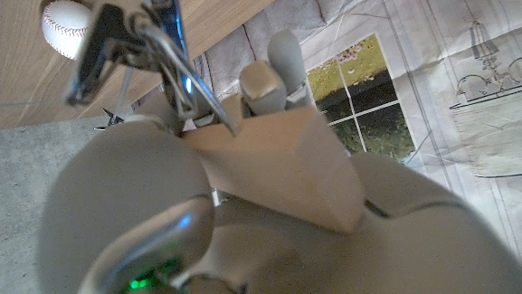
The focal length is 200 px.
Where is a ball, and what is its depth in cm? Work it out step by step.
Location: (66, 27)
Edges: (53, 47), (73, 1)
Size in the image = √((73 − 53)² + (47 − 1)²) = 50 px
Real size ≈ 6.5 cm
Depth = focal length × real size ÷ size in the image = 200 × 6.5 ÷ 50 = 26.0 cm
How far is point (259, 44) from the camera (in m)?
0.534
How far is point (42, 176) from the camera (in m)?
0.690
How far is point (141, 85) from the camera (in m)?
0.701
